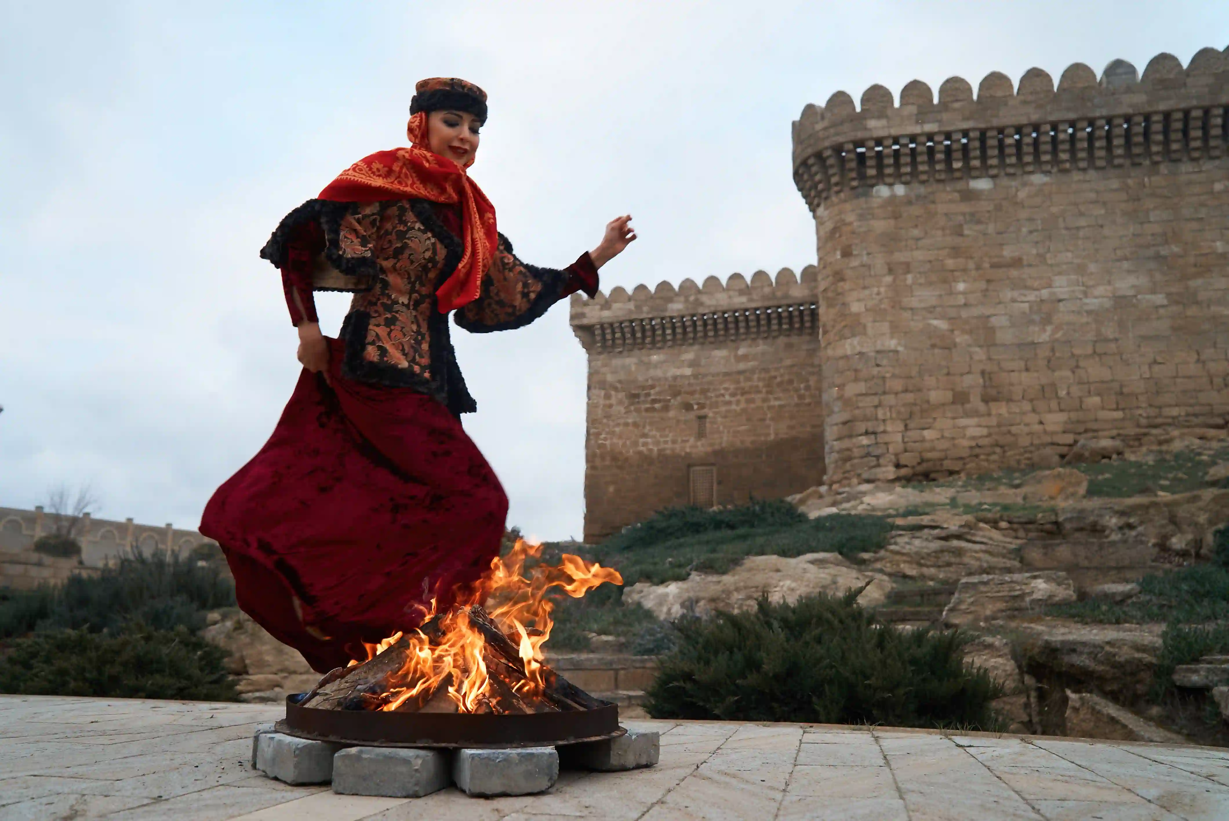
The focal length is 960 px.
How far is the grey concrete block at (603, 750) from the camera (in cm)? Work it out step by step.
Endpoints: (560, 760), (659, 745)
True span ≈ 30.0 cm
Apparent span = sqrt((659 - 560)^2 + (760 - 745)^2) = 100 px
Depth = focal length * true span / apparent span = 960 * 30.0 / 100 = 288.0 cm
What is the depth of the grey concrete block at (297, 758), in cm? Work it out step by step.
Endpoints: (256, 753), (333, 768)
True span ≈ 21.1 cm
Apparent span = sqrt((333 - 256)^2 + (768 - 753)^2) = 78 px
Depth = focal length * true span / apparent span = 960 * 21.1 / 78 = 259.7 cm
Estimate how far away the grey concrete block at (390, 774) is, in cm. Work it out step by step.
Endpoints: (332, 770), (450, 774)
True span ≈ 29.7 cm
Apparent span = sqrt((450 - 332)^2 + (774 - 770)^2) = 118 px
Depth = focal length * true span / apparent span = 960 * 29.7 / 118 = 241.6 cm
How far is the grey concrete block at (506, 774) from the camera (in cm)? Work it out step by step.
Endpoints: (453, 772), (558, 770)
True span ≈ 26.6 cm
Apparent span = sqrt((558 - 453)^2 + (772 - 770)^2) = 105 px
Depth = focal length * true span / apparent span = 960 * 26.6 / 105 = 243.2 cm
